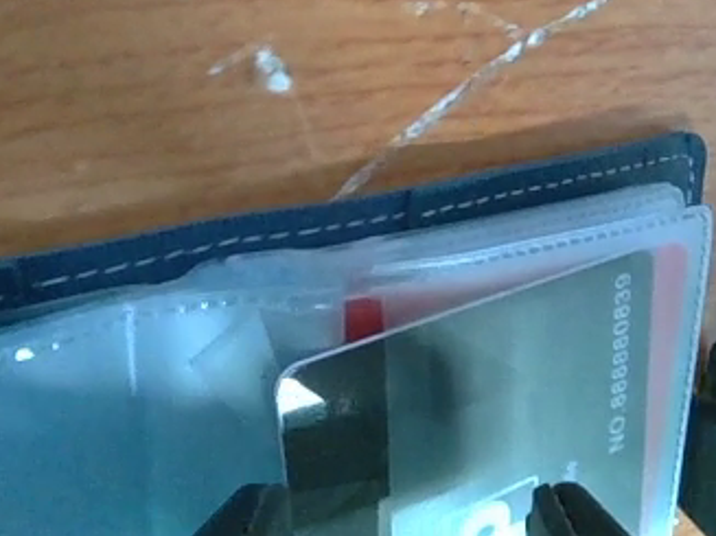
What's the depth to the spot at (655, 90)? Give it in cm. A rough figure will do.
Approximately 13 cm.

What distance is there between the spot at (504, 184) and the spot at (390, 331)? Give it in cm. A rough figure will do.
Approximately 3 cm.

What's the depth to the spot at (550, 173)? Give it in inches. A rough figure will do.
Approximately 5 in.

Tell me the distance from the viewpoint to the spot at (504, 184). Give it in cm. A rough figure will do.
Approximately 11 cm.

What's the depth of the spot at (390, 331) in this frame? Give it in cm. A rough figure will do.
Approximately 9 cm.

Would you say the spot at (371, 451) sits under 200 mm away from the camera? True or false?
True.

